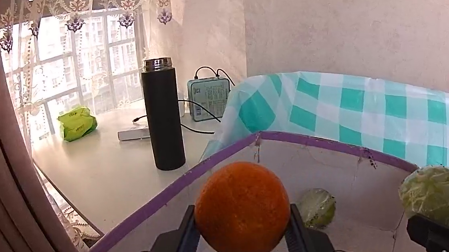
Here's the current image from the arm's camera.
Guess how far the purple box at column 148, row 208 is from the lens.

9.1 inches.

What would you say the width of the black flask at column 163, row 114 is?

2.5 inches.

If you measured from the camera, would the green packet at column 77, row 126 or the white sill at column 92, row 160 be closer?

The white sill.

the wrapped green fruit at column 319, row 208 vs the small teal tin at column 206, row 98, which is further away

The small teal tin.

